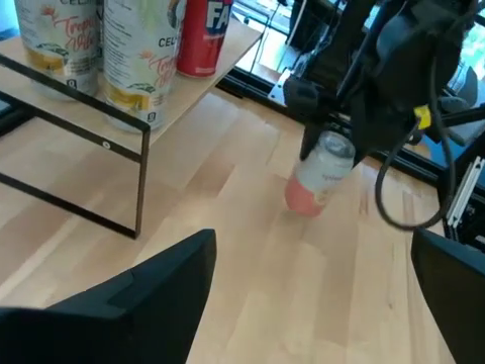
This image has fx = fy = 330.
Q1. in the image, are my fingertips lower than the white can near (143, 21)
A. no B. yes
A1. B.

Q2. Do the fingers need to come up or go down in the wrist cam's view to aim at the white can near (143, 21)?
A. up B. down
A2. A.

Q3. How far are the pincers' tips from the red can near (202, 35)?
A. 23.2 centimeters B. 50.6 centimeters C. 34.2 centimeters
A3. C.

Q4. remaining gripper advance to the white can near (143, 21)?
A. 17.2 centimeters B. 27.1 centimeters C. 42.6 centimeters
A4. A.

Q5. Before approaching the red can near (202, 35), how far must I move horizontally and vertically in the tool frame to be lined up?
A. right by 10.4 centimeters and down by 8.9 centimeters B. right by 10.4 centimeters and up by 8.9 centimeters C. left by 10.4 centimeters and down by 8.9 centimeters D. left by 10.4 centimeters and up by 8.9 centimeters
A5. D.

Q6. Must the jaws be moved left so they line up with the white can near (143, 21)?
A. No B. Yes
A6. B.

